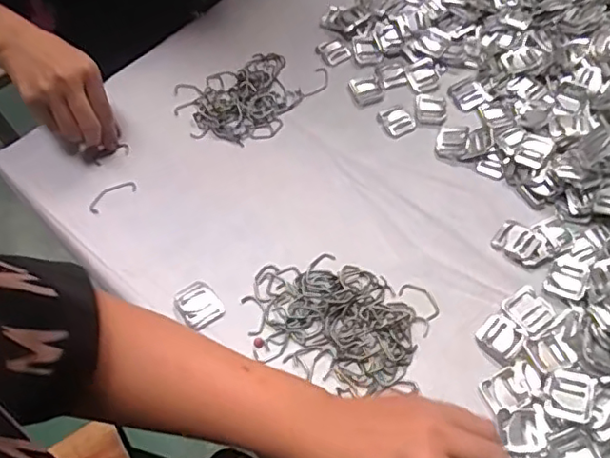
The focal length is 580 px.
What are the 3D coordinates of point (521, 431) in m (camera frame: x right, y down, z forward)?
(0.155, 0.146, 0.408)

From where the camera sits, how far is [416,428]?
0.342 meters

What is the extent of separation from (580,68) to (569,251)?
0.658 ft

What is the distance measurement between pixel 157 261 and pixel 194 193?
0.077m

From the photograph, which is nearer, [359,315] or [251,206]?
[359,315]

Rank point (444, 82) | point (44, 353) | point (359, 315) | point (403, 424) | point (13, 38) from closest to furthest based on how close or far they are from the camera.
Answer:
point (44, 353), point (403, 424), point (359, 315), point (13, 38), point (444, 82)

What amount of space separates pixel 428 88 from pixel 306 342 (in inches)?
11.75

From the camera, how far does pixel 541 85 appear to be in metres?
0.569

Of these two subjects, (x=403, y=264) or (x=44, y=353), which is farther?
(x=403, y=264)

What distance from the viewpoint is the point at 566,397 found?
0.403 metres

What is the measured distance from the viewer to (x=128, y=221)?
547 mm

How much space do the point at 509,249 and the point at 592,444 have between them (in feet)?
0.536

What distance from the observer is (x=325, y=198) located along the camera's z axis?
1.755 ft

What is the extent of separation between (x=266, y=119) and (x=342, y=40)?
137 mm

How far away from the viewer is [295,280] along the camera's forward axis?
0.496m

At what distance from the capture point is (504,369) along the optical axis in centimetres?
43.3

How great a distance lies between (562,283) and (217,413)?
0.288 meters

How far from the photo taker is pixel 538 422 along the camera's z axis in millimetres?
409

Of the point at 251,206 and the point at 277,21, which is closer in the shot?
the point at 251,206

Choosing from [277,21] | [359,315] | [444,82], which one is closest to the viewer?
[359,315]

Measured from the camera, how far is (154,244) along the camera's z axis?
0.529m

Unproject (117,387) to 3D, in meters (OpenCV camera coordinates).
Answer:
(-0.117, 0.099, 0.371)

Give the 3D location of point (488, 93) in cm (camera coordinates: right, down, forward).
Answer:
(18.7, -13.8, 58.0)
